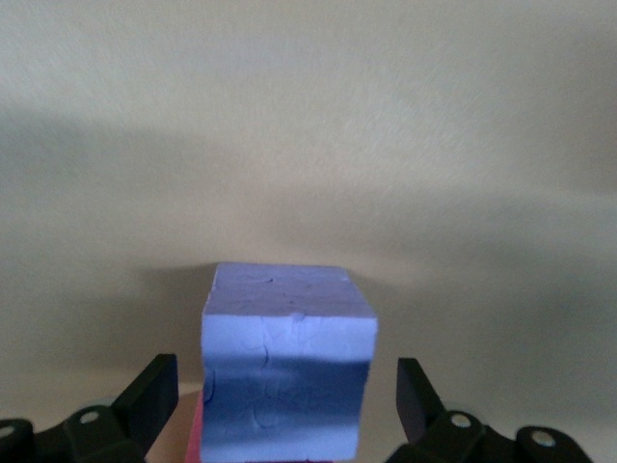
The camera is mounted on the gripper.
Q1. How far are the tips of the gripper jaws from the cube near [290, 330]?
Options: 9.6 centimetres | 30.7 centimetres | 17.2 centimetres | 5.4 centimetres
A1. 5.4 centimetres

